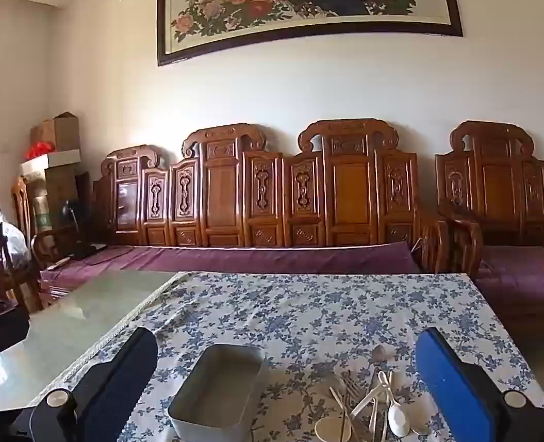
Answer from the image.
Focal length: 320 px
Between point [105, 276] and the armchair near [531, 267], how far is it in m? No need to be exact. 1.7
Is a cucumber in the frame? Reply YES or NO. NO
